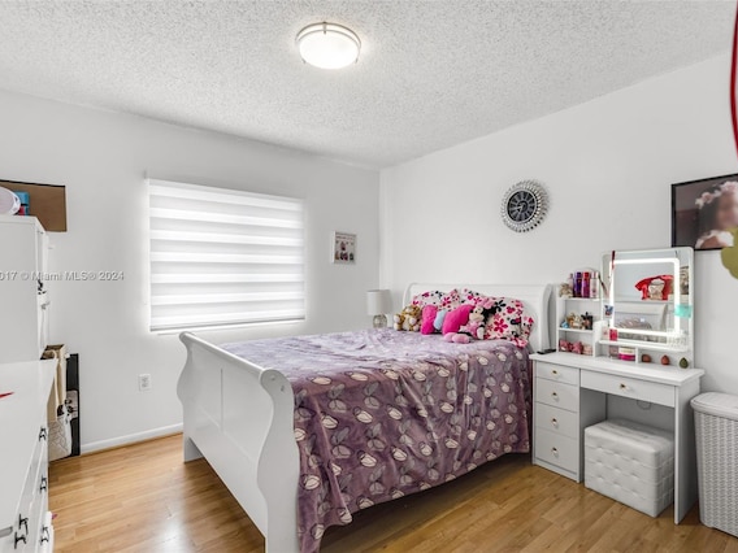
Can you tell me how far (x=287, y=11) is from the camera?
186cm

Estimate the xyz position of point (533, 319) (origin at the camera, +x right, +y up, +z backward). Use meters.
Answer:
(1.25, -0.33, -3.02)

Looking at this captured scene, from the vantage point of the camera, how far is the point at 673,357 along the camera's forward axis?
7.88 feet

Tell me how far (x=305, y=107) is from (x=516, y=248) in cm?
201

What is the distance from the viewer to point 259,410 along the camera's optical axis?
180 centimetres

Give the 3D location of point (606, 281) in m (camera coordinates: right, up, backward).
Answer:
(1.60, -0.03, -2.68)

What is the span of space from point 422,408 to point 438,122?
2.28m

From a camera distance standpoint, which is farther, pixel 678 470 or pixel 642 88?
pixel 642 88

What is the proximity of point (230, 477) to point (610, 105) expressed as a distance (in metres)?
3.31

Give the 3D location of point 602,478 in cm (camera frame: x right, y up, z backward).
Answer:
(134, -116, -228)

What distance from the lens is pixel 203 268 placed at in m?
3.42

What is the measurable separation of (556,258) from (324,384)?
6.93ft

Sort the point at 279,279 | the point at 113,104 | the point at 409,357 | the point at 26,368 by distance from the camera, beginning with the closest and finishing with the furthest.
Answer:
the point at 26,368 → the point at 409,357 → the point at 113,104 → the point at 279,279

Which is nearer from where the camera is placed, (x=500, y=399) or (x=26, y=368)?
(x=26, y=368)

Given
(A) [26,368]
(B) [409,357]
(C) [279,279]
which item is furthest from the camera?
(C) [279,279]

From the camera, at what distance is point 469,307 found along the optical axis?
3.26 m

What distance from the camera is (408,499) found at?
227 cm

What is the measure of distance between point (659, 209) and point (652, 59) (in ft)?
2.90

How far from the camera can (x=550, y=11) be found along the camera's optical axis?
186 centimetres

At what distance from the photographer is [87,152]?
9.64 ft

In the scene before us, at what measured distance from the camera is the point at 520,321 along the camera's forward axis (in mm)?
3037

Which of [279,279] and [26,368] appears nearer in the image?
[26,368]

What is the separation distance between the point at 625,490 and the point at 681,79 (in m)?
2.42
